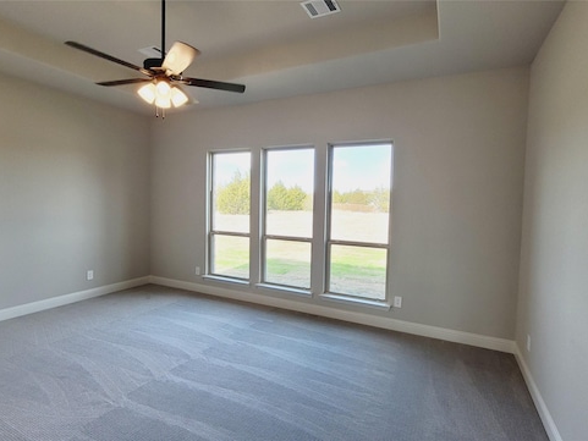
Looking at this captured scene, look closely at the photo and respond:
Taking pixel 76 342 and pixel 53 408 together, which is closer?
pixel 53 408

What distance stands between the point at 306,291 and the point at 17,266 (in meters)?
3.53

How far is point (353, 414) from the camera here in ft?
7.40

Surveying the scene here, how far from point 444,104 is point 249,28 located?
210 cm

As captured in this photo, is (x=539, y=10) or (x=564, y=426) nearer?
(x=564, y=426)

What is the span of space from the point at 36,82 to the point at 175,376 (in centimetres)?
390

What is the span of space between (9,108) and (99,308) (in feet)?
8.56

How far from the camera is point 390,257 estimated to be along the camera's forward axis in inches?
147

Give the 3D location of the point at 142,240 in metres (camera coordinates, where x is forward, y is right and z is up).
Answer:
(5.58, -2.52, -0.33)

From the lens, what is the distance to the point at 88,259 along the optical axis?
15.9 feet

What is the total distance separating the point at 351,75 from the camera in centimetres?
345

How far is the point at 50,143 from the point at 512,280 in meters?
5.64

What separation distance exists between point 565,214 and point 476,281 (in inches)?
57.9

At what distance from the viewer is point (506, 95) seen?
3087 millimetres

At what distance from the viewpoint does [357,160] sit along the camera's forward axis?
13.1 feet

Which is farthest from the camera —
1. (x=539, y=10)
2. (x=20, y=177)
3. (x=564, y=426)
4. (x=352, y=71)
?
(x=20, y=177)

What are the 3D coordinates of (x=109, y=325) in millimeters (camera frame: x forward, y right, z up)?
(3802, -2085, -1194)

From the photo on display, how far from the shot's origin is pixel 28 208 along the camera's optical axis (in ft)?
13.7

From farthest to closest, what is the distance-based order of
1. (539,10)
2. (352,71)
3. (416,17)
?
(352,71) → (416,17) → (539,10)

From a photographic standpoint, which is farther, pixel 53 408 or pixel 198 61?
pixel 198 61

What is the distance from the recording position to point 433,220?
348 centimetres

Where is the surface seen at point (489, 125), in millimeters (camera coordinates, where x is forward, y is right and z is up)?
(3170, 1947, 946)

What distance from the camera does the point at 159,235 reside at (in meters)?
5.61
